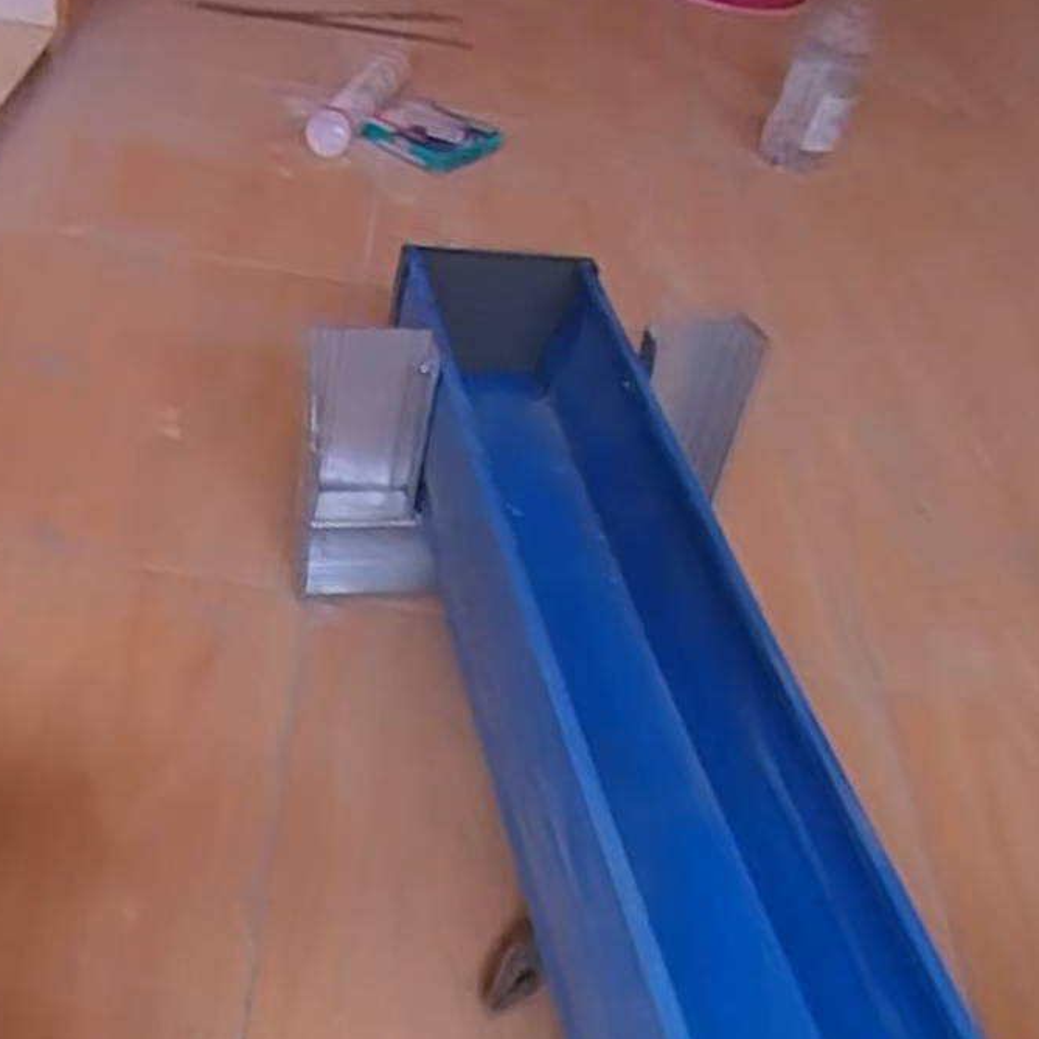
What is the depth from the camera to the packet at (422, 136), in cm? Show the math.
Edge pixels: (368, 115), (484, 159)
Actual size parallel to the image plane ≈ 13.9 cm
Apparent size = √((484 − 368)² + (159 − 115)²) = 124 px
Focal length ≈ 1220 px
Depth = focal length × actual size ÷ apparent size = 1220 × 13.9 ÷ 124 = 136.8 cm
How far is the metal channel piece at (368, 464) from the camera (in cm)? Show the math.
Edge pixels: (371, 327), (364, 597)
Actual size parallel to the image plane ≈ 17.7 cm
Apparent size = √((371 − 364)² + (597 − 327)²) = 270 px
Depth = focal length × actual size ÷ apparent size = 1220 × 17.7 ÷ 270 = 80.0 cm
